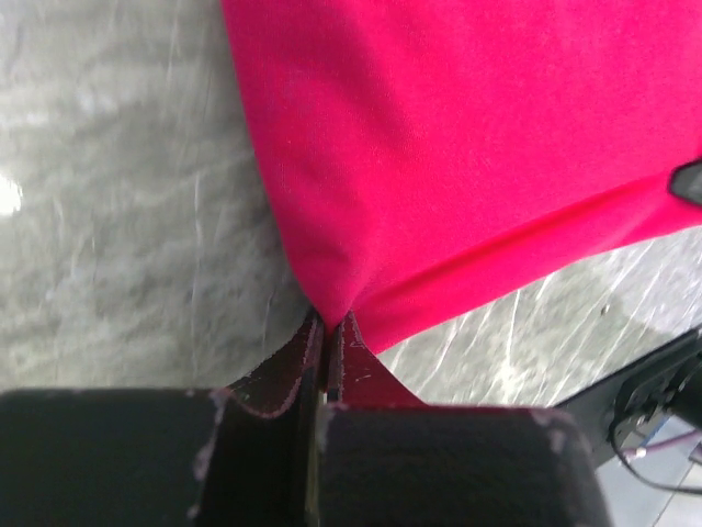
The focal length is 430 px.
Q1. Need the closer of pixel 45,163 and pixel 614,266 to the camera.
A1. pixel 45,163

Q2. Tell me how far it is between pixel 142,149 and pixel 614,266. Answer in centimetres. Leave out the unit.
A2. 26.0

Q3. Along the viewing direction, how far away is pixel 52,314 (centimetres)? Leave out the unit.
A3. 10.9

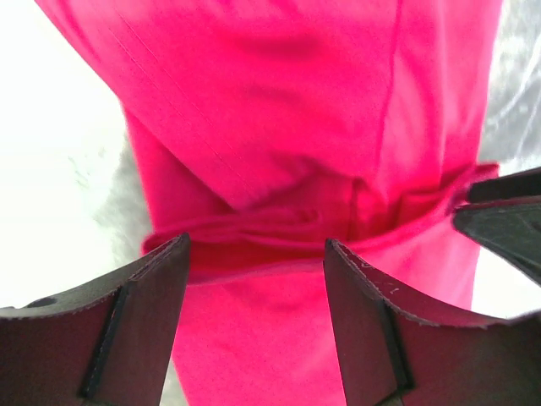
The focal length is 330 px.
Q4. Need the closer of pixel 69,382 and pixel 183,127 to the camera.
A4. pixel 69,382

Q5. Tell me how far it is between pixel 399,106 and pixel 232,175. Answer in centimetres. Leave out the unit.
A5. 9.0

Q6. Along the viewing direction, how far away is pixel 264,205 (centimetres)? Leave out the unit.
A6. 16.3

